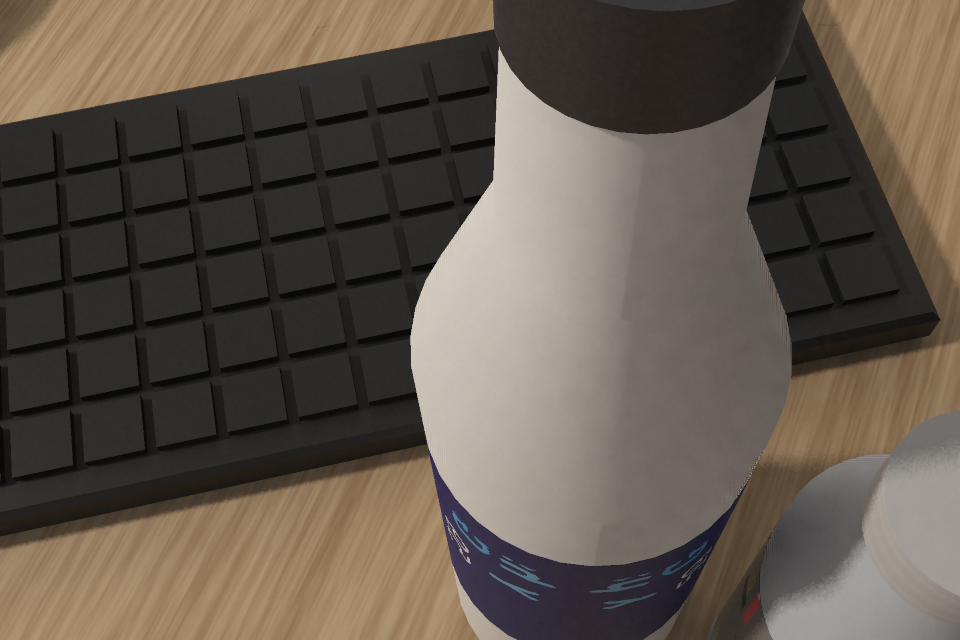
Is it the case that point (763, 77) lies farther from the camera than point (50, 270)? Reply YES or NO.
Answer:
NO
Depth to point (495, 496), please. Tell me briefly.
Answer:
Point (495, 496) sits 17.6 centimeters from the camera.
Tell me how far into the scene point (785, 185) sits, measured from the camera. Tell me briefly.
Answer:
The distance from the camera to point (785, 185) is 34.0 centimeters.
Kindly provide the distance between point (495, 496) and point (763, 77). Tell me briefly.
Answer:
The distance from point (495, 496) to point (763, 77) is 8.6 centimeters.
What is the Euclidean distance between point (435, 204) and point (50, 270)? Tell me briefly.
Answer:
The Euclidean distance from point (435, 204) to point (50, 270) measures 11.2 centimeters.
